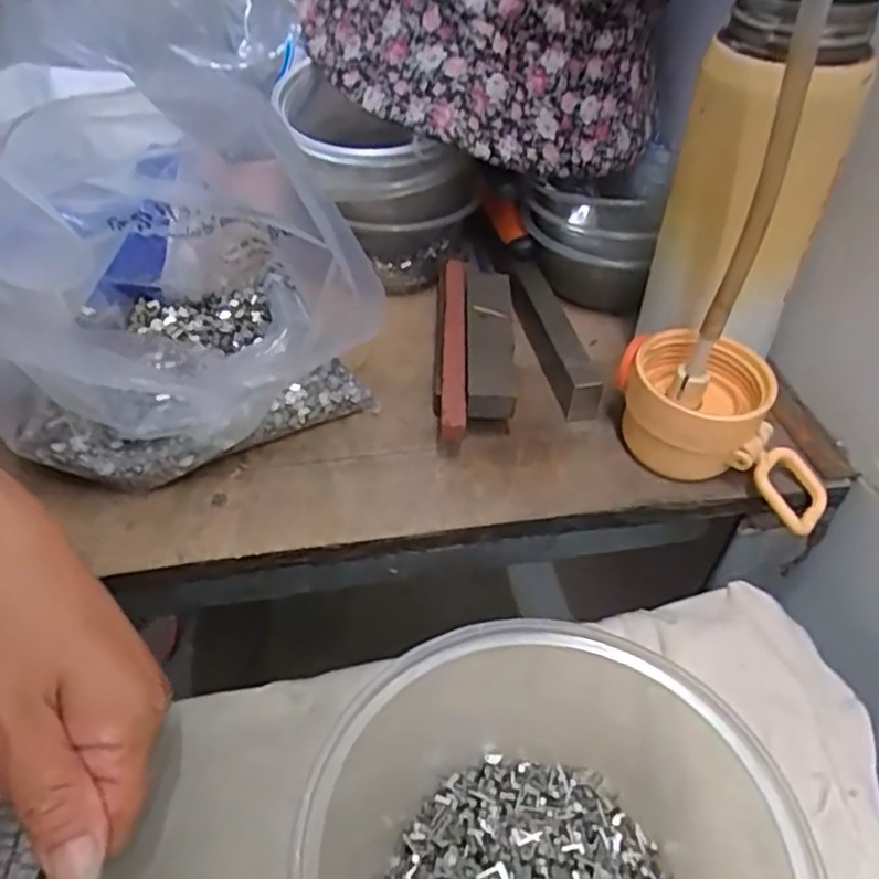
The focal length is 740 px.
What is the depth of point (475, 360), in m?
0.392
